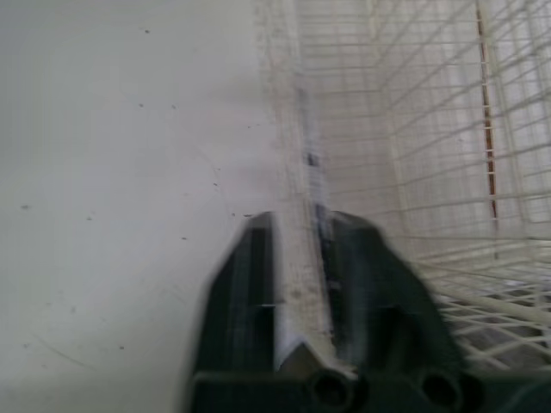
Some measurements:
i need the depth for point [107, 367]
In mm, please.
150

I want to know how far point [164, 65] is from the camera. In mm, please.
166

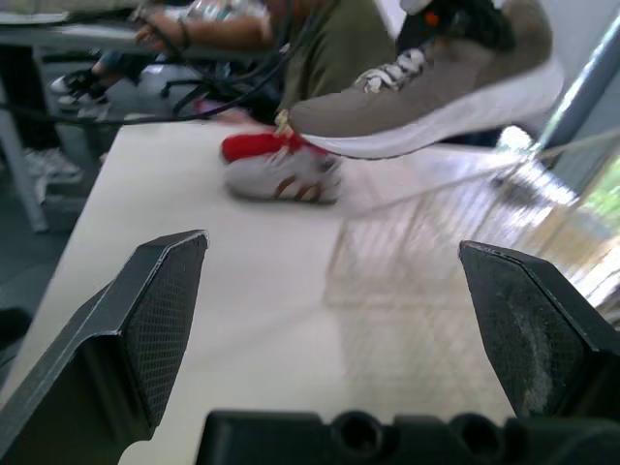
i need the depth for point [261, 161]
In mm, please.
493

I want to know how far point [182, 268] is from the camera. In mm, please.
85

